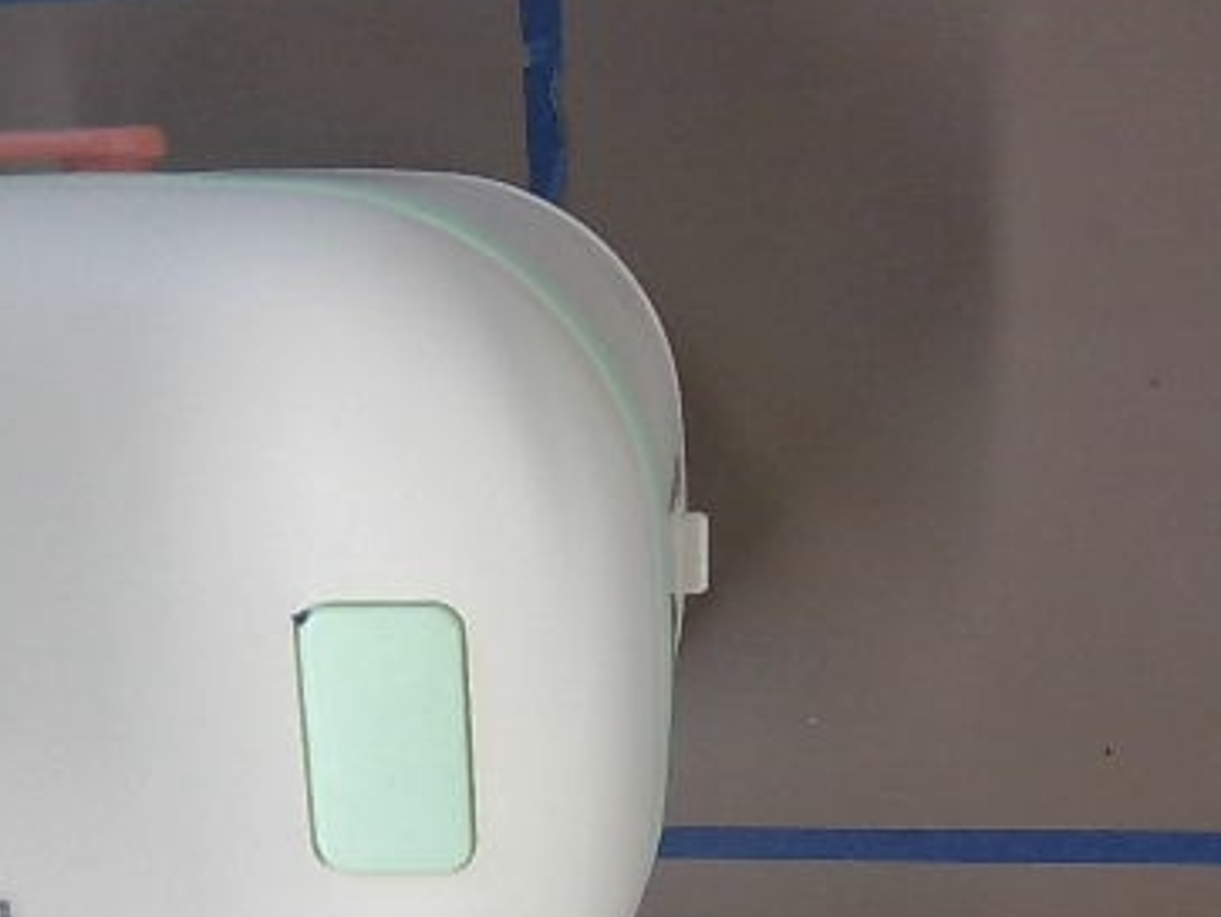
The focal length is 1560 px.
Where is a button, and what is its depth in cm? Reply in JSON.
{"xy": [382, 665], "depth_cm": 23.8}
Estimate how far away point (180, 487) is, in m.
0.23
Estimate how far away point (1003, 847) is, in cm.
43.9
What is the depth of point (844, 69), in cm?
38.1
